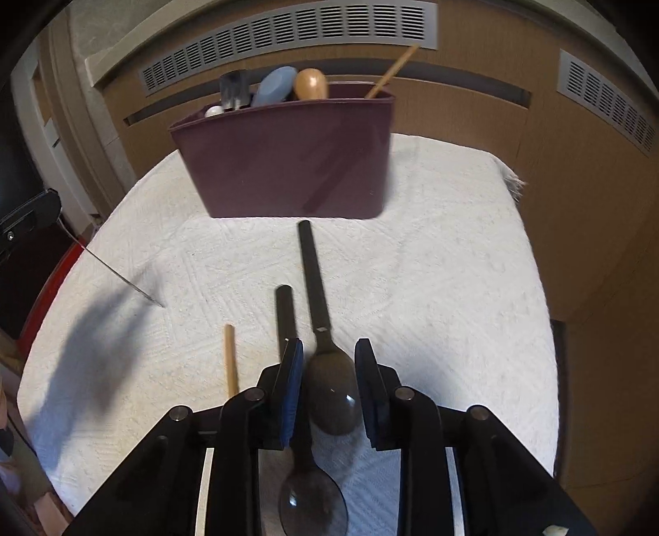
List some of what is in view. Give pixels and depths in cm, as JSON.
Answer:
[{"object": "maroon utensil caddy", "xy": [288, 165], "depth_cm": 17.8}, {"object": "black-handled spoon", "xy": [321, 330], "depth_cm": 15.2}, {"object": "wooden chopstick", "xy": [231, 359], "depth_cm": 14.3}]

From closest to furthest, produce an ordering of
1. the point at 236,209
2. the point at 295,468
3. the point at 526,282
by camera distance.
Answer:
the point at 295,468, the point at 526,282, the point at 236,209

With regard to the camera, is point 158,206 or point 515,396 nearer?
point 515,396

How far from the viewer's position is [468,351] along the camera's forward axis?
135mm

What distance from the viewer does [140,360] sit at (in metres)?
0.146

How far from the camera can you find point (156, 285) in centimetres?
18.8

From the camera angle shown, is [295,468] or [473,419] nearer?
[473,419]

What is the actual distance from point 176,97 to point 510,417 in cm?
68.6

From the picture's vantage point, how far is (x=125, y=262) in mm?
212

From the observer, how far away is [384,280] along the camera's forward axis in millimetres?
172

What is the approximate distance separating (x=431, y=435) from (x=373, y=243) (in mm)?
154

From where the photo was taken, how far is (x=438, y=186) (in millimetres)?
239

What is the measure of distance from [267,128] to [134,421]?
22.9cm

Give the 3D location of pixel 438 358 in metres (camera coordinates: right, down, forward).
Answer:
(0.065, 0.046, 0.135)

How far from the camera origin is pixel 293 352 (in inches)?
4.22

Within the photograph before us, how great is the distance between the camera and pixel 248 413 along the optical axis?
0.069 metres

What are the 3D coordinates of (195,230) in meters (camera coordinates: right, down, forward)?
(-0.134, -0.050, 0.227)

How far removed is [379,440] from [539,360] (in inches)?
5.42
